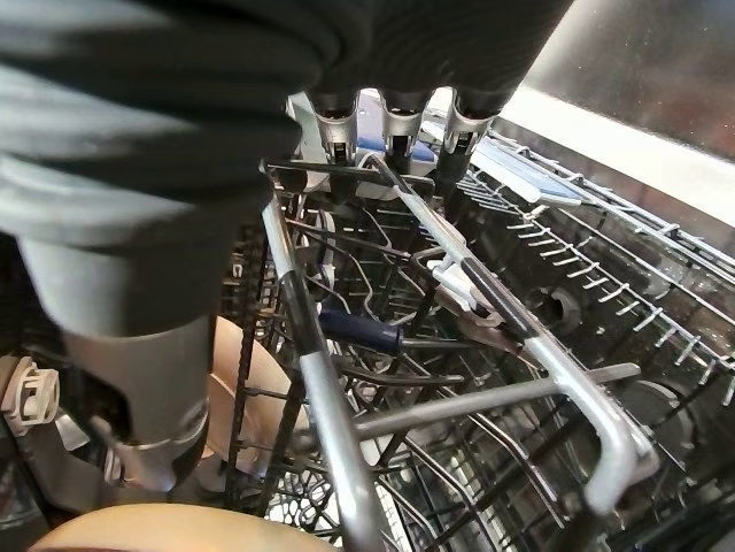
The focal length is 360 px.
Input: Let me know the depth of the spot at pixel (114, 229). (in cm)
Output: 5
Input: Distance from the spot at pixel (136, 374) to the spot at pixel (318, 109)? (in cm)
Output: 10
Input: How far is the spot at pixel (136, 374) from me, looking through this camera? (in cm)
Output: 8
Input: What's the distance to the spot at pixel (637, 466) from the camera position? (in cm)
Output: 9
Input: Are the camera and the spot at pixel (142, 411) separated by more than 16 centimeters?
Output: no
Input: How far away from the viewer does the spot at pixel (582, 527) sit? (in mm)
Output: 87
